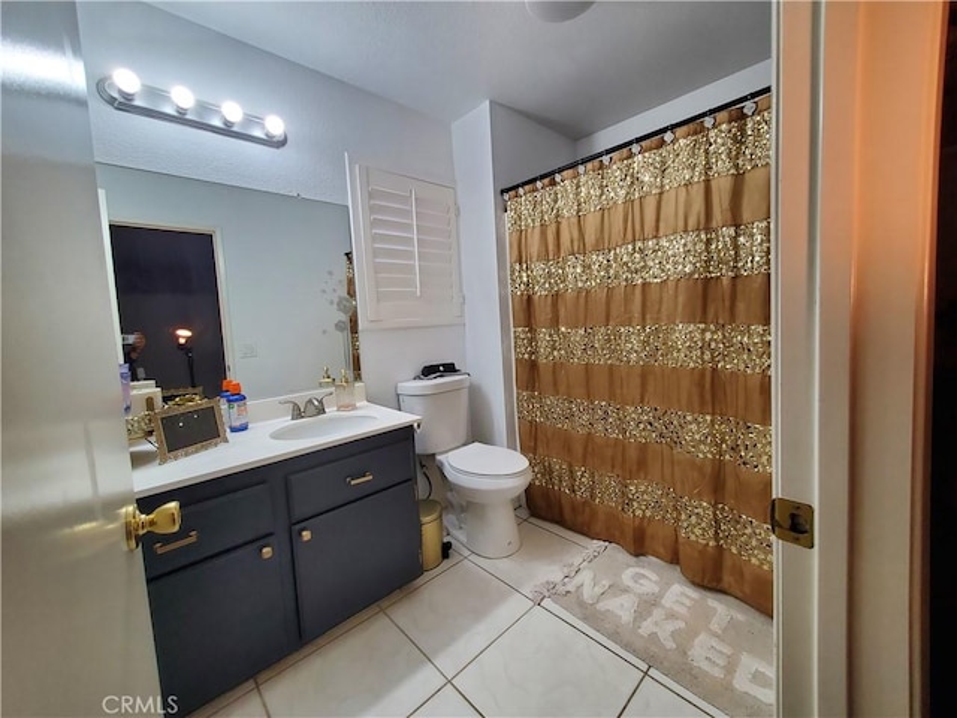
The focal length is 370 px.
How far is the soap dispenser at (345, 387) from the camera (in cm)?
184.7
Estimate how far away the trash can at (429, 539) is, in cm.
185.1
